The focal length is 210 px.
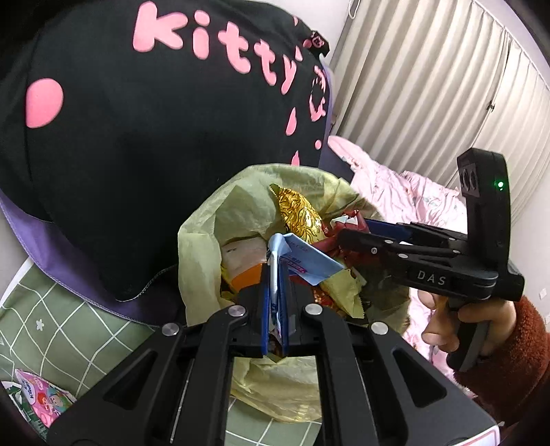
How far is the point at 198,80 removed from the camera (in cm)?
15.4

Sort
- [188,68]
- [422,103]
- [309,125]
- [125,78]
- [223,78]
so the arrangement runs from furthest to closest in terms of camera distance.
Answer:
[422,103] → [309,125] → [223,78] → [188,68] → [125,78]

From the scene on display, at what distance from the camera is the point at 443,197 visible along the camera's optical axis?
1.17m

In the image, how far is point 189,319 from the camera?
135 millimetres

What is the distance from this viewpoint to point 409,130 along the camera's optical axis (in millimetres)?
1466

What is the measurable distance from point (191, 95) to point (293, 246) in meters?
0.15

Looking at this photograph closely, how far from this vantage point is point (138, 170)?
0.13m

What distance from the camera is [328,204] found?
0.787 feet

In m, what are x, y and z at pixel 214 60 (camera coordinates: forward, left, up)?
(0.162, 0.058, 0.160)

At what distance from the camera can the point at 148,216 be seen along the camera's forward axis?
0.15m

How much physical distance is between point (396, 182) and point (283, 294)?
151.6 centimetres

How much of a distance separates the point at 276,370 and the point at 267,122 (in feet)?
0.95

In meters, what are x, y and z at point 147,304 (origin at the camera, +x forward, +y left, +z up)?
(0.184, 0.133, -0.090)

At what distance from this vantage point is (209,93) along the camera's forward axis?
0.17 m

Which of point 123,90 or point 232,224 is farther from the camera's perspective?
point 232,224

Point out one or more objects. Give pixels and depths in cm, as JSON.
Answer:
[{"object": "blue wrapper", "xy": [309, 264], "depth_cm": 14.8}]

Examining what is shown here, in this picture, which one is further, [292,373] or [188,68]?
[188,68]
